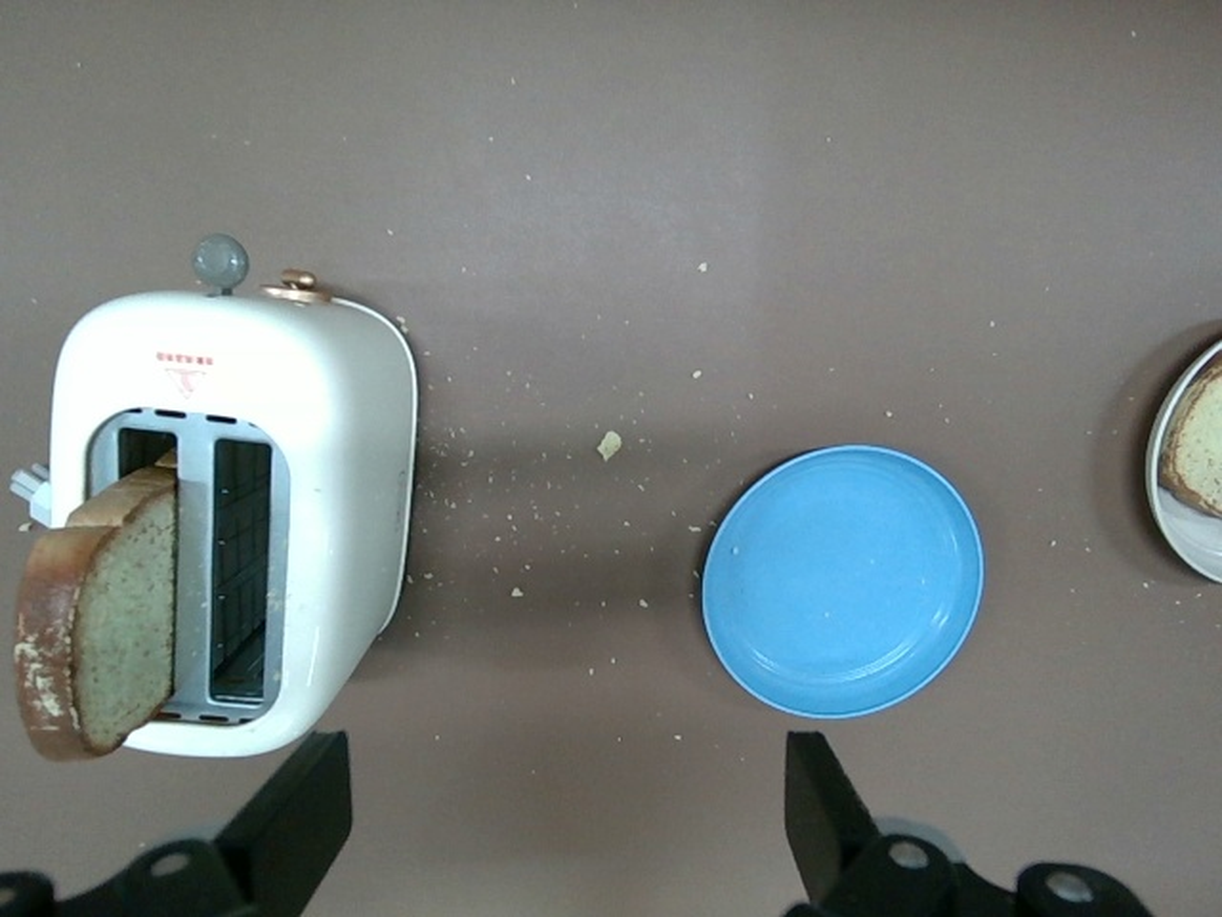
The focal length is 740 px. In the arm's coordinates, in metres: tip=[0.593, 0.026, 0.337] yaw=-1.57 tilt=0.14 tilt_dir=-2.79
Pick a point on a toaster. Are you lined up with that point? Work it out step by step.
Toaster: at (281, 396)
Spot straight below the gripper: (576, 446)
Gap right in the image ≈ -0.127 m
Gap up in the image ≈ 0.059 m
Image right, in the arm's axes = (cos(yaw), sin(yaw)) = (cos(-1.57), sin(-1.57)) = (0.001, -1.000)
Image up, in the arm's axes = (-sin(yaw), cos(yaw)) = (1.000, 0.001)
Move = gap right × image right + gap up × image up = -0.127 × (0.001, -1.000) + 0.059 × (1.000, 0.001) = (0.059, 0.127) m
Goal = tip + move = (0.593, 0.026) + (0.059, 0.127) = (0.652, 0.153) m
Distance to move = √(0.059² + 0.127²) = 0.140 m
Lined up (within 0.02 m)? 0.140 ≥ 0.02, so no
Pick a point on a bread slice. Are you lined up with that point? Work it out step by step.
Bread slice: at (96, 597)
Spot straight below the gripper: (576, 446)
Gap right in the image ≈ -0.182 m
Gap up in the image ≈ -0.009 m
Image right, in the arm's axes = (cos(yaw), sin(yaw)) = (cos(-1.57), sin(-1.57)) = (0.001, -1.000)
Image up, in the arm's axes = (-sin(yaw), cos(yaw)) = (1.000, 0.001)
Move = gap right × image right + gap up × image up = -0.182 × (0.001, -1.000) + (-0.009) × (1.000, 0.001) = (-0.009, 0.182) m
Goal = tip + move = (0.593, 0.026) + (-0.009, 0.182) = (0.584, 0.208) m
Distance to move = √((-0.009)² + 0.182²) = 0.182 m
Lined up (within 0.02 m)? 0.182 ≥ 0.02, so no
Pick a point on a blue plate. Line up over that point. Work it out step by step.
Blue plate: at (846, 564)
Spot straight below the gripper: (576, 446)
Gap right in the image ≈ 0.191 m
Gap up in the image ≈ -0.091 m
Image right, in the arm's axes = (cos(yaw), sin(yaw)) = (cos(-1.57), sin(-1.57)) = (0.001, -1.000)
Image up, in the arm's axes = (-sin(yaw), cos(yaw)) = (1.000, 0.001)
Move = gap right × image right + gap up × image up = 0.191 × (0.001, -1.000) + (-0.091) × (1.000, 0.001) = (-0.091, -0.191) m
Goal = tip + move = (0.593, 0.026) + (-0.091, -0.191) = (0.502, -0.165) m
Distance to move = √((-0.091)² + (-0.191)²) = 0.212 m
Lined up to begin with (within 0.02 m)? 0.212 ≥ 0.02, so no
